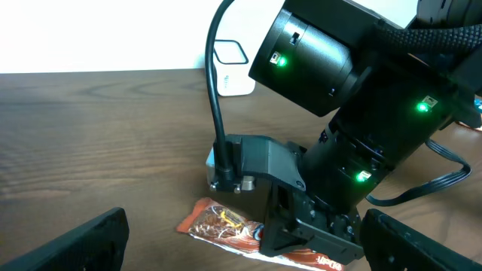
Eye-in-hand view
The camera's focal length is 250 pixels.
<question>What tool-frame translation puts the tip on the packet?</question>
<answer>3.2 centimetres left, 13.2 centimetres down and 12.6 centimetres forward from the fingertips.</answer>
